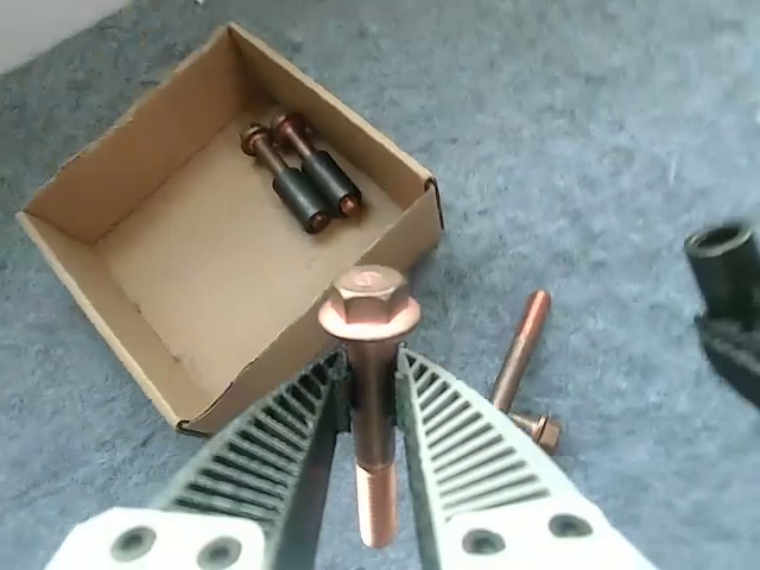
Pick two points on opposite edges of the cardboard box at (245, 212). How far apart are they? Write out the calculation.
Real size ≈ 15.0 cm
Opposite edges: (104, 337), (355, 115)
Size in pixels = √((355 − 104)² + (337 − 115)²) = 335 px
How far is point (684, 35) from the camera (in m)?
0.294
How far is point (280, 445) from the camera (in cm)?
9.4
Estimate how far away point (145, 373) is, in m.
0.225
